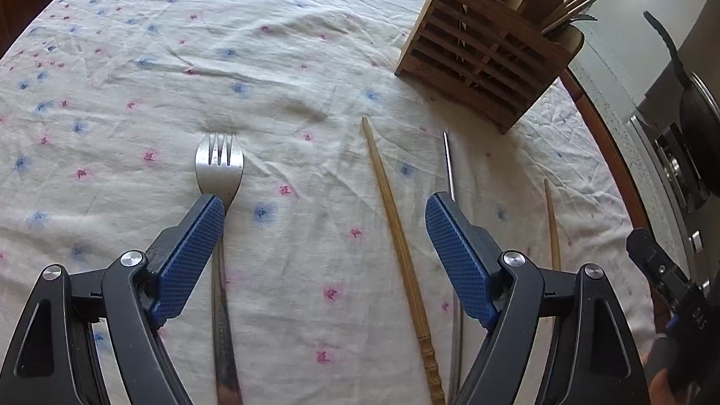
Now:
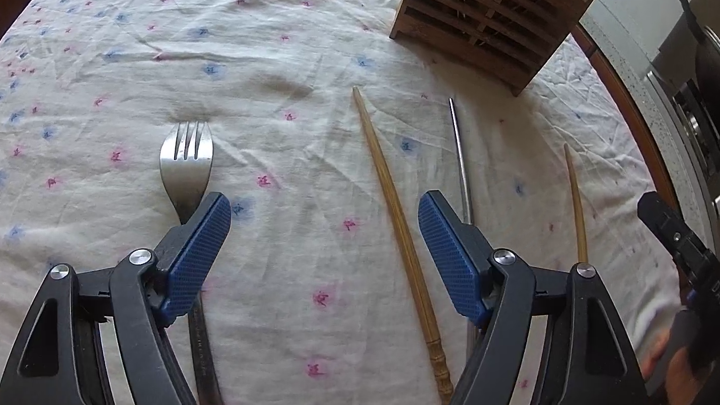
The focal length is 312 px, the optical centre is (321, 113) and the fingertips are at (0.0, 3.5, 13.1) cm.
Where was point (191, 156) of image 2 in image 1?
[224, 163]
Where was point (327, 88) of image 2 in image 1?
[340, 115]
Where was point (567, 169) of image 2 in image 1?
[546, 201]
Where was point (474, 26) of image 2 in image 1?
[470, 70]
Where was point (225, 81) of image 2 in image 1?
[252, 100]
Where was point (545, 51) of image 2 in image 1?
[532, 95]
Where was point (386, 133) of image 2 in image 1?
[389, 158]
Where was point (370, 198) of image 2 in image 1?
[373, 212]
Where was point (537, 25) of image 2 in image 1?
[526, 72]
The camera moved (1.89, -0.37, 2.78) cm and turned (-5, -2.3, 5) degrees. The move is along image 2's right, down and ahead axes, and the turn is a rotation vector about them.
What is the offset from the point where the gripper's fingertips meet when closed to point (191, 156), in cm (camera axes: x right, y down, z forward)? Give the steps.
Same point in image 1: (224, 163)
Lens distortion: too large to triangulate
Depth ≈ 14.7 cm
Right of the camera ≈ -6.6 cm
Down from the camera ≈ 2.2 cm
From the fingertips = (right, down, depth) - fingertips = (-6.6, 2.2, 14.7) - (0.0, 3.5, 13.1) = (-6.6, -1.3, 1.6) cm
Between the fingers? no
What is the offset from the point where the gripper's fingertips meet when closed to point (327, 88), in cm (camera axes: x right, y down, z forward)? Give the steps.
Same point in image 1: (340, 115)
Lens distortion: small
With the camera's turn undone = (340, 115) rotated by (5, 2.3, -5) degrees = (352, 85)
Disparity in x = 352 - 327 = 25 px
Pixels from centre = 352 - 321 = 31 px
Depth = (focal length × move right - pixels from centre × move ahead) / disparity = (312 × 1.89 - 31 × 2.78) / 25 = (589.68 - 86.18) / 25 = 503.5 / 25 = 20.1 cm
Right of the camera = (x - centre x) × depth / focal length = (327 - 321) × 20.1 / 312 = 0.4 cm
Down from the camera = (y - centre y) × depth / focal length = (88 - 113) × 20.1 / 312 = -1.6 cm
From the fingertips = (right, down, depth) - fingertips = (0.4, -1.6, 20.1) - (0.0, 3.5, 13.1) = (0.4, -5.1, 7.0) cm
Between the fingers? no
